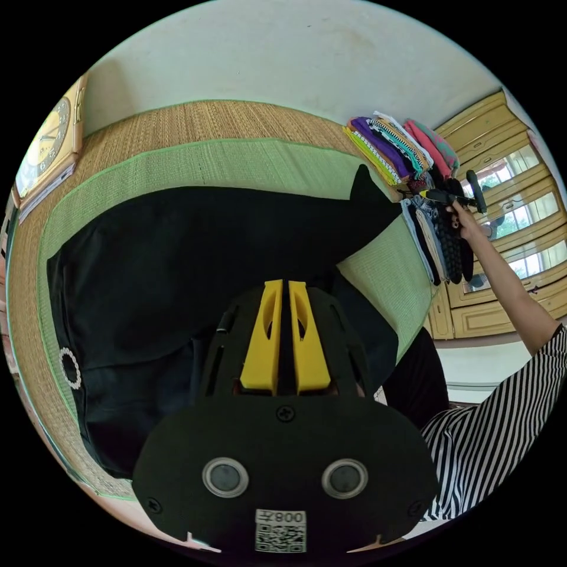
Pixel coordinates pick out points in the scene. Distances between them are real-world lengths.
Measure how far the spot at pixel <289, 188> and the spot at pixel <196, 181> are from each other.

approximately 19.2 cm

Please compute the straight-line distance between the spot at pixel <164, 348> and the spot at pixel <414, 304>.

approximately 64.1 cm

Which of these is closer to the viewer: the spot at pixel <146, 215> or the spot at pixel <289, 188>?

the spot at pixel <146, 215>

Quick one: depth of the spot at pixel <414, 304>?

approximately 44.7 cm

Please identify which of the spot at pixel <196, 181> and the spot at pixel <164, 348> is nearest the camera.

the spot at pixel <164, 348>

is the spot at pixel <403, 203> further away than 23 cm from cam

yes

